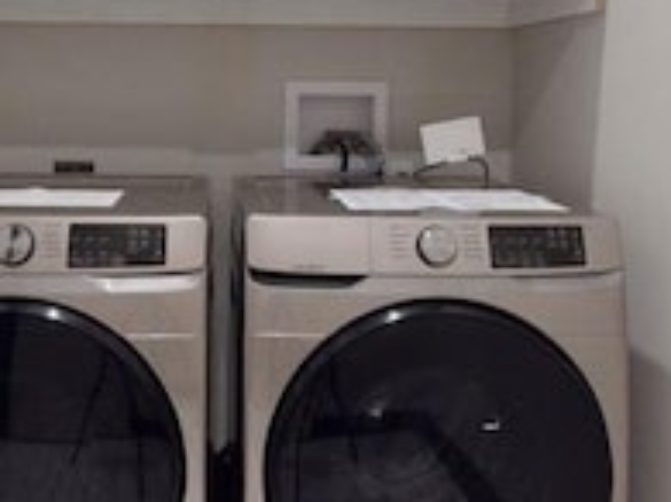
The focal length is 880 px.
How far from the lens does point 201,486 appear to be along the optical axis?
1.33 meters

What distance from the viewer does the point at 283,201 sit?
5.07 ft

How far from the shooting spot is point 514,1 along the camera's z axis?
202cm

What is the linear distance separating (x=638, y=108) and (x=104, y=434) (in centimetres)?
101

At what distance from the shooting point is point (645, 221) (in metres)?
1.54

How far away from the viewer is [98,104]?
1.96 meters

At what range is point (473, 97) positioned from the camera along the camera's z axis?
210cm

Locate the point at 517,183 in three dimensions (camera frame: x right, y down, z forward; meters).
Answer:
(0.41, -0.17, 2.11)

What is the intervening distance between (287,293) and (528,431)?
1.31ft

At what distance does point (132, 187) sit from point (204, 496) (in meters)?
0.61

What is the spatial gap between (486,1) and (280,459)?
1.21 meters

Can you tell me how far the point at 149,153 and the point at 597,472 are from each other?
1145mm

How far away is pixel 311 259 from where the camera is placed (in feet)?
4.25

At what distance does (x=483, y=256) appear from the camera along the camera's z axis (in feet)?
4.36

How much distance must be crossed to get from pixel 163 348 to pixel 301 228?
261 mm

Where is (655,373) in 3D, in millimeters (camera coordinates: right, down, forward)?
(496, 178, 1540)

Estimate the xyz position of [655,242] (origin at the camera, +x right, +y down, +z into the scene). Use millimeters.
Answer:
(502, -29, 1516)

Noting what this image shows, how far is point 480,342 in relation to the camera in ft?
4.37

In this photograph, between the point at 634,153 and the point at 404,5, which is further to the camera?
the point at 404,5
